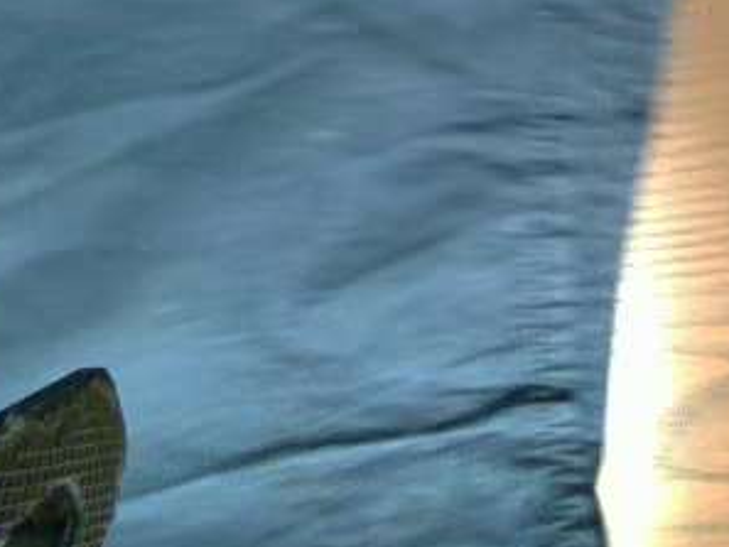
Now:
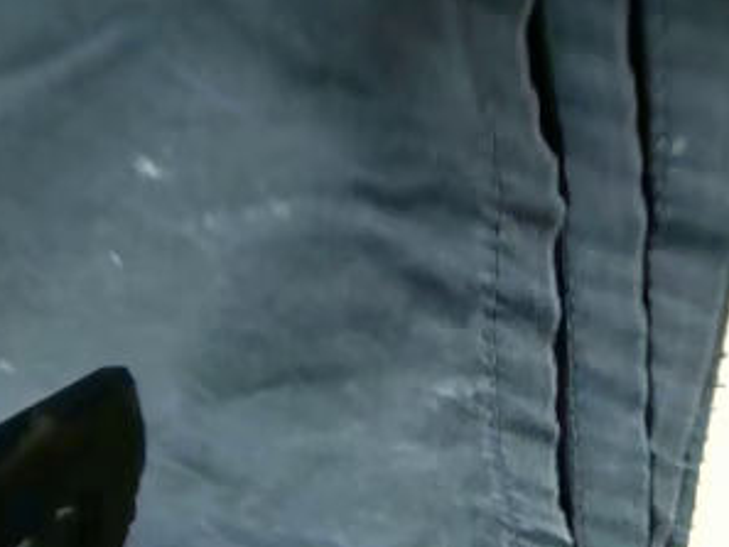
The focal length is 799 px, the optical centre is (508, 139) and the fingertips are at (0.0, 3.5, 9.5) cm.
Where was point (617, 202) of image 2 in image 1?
[615, 103]
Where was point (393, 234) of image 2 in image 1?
[479, 146]
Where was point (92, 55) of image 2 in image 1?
[285, 69]
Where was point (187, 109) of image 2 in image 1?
[354, 94]
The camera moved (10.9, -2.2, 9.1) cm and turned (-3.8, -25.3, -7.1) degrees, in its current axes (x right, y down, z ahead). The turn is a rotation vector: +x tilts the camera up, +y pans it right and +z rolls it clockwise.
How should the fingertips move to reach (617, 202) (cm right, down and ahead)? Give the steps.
Match in image 1: (615, 103)
Lens distortion: small
With the camera's turn undone = (615, 103) rotated by (3.8, 25.3, 7.1) degrees = (1035, 78)
Disparity in x = 1035 - 617 = 418 px
Pixels from centre = 1035 - 508 = 527 px
Depth = (focal length * move right - pixels from centre * move ahead) / disparity = (799 * 10.9 - 527 * 9.1) / 418 = (8709.1 - 4795.7) / 418 = 3913.4 / 418 = 9.4 cm
Right of the camera = (x - centre x) * depth / focal length = (617 - 508) * 9.4 / 799 = 1.3 cm
Down from the camera = (y - centre y) * depth / focal length = (202 - 139) * 9.4 / 799 = 0.7 cm
Offset = (right, down, depth) - fingertips = (1.3, 0.7, 9.4) - (0.0, 3.5, 9.5) = (1.3, -2.8, -0.1) cm
If I closed now, would that point be between the fingertips? no
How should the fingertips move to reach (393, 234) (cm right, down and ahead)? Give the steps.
Match in image 1: (479, 146)
Lens distortion: small
With the camera's turn undone = (479, 146) rotated by (3.8, 25.3, 7.1) degrees = (853, 110)
Disparity in x = 853 - 393 = 460 px
Pixels from centre = 853 - 508 = 345 px
Depth = (focal length * move right - pixels from centre * move ahead) / disparity = (799 * 10.9 - 345 * 9.1) / 460 = (8709.1 - 3139.5) / 460 = 5569.6 / 460 = 12.1 cm
Right of the camera = (x - centre x) * depth / focal length = (393 - 508) * 12.1 / 799 = -1.7 cm
Down from the camera = (y - centre y) * depth / focal length = (234 - 139) * 12.1 / 799 = 1.4 cm
Offset = (right, down, depth) - fingertips = (-1.7, 1.4, 12.1) - (0.0, 3.5, 9.5) = (-1.7, -2.1, 2.6) cm
If I closed now, would that point be between the fingertips? no
